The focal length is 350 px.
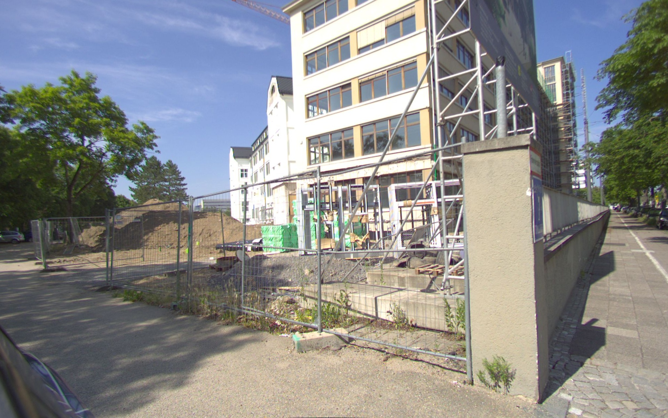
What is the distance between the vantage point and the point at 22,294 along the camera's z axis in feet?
28.8

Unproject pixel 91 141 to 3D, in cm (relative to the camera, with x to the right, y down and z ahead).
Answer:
(-1571, -429, 2300)

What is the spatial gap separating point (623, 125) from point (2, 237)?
58.8 metres

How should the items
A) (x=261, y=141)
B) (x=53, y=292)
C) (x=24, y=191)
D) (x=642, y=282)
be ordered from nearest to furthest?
(x=642, y=282), (x=53, y=292), (x=24, y=191), (x=261, y=141)

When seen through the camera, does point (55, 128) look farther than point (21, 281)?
Yes

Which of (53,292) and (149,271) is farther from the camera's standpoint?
(149,271)

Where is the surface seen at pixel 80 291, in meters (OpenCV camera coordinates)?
(-6.44, 2.10, 9.02)

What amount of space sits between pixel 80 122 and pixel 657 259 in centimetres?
2774

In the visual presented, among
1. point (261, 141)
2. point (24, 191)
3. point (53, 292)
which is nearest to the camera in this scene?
point (53, 292)

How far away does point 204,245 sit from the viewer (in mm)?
22585

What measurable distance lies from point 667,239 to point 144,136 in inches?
1215

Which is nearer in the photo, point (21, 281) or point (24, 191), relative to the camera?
point (21, 281)

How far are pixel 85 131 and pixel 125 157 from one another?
6282 millimetres

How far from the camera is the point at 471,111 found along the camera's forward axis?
4.23 m

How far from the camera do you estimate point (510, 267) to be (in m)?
6.70

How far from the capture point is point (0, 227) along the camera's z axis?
42980 millimetres

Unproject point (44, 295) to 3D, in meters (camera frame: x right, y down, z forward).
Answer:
(-6.98, 2.10, 8.52)

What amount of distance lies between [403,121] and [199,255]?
15.8 meters

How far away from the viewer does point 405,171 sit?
25.3 meters

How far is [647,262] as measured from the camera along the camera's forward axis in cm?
891

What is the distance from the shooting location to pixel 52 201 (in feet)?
167

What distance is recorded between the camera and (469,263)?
7.75 meters

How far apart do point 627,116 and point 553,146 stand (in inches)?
1959
